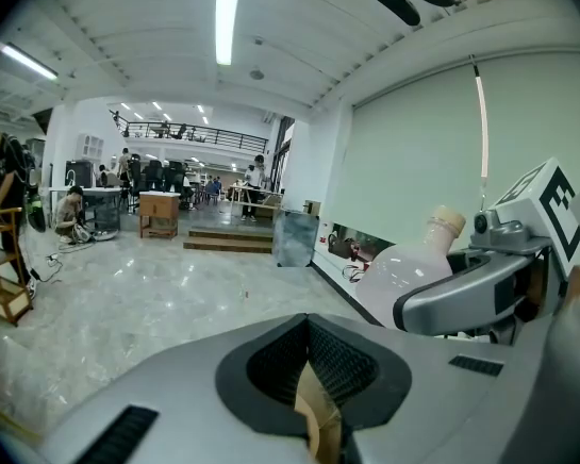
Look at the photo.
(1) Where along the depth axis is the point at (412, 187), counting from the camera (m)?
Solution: About 1.186 meters.
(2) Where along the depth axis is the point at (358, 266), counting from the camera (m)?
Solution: About 1.588 meters.
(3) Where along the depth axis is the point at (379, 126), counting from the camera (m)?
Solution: About 1.514 meters.
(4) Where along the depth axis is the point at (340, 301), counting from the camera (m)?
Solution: About 1.578 meters.
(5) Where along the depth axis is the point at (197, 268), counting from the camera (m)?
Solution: About 1.749 meters.
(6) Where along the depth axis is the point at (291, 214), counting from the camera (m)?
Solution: About 2.078 meters.
